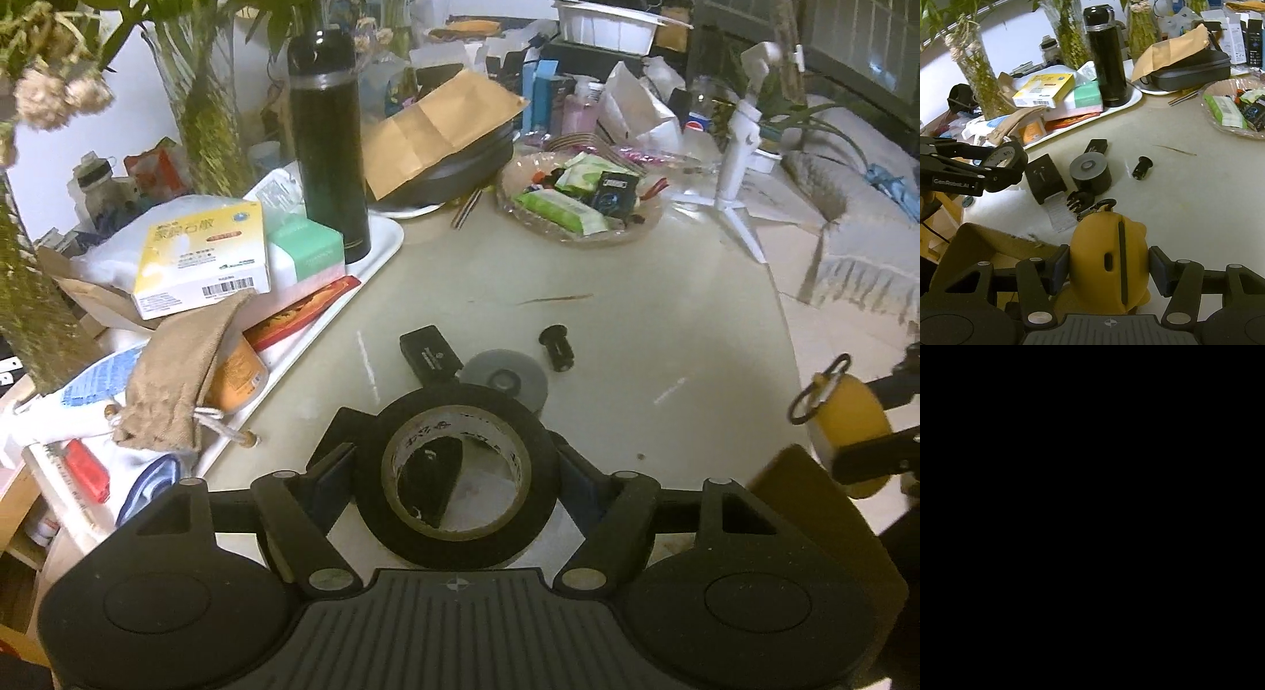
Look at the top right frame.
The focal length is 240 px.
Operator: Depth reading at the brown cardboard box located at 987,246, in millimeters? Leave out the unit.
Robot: 295
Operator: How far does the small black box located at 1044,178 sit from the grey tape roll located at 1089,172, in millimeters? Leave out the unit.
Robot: 77
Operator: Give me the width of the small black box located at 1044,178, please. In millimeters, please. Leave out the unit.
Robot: 52
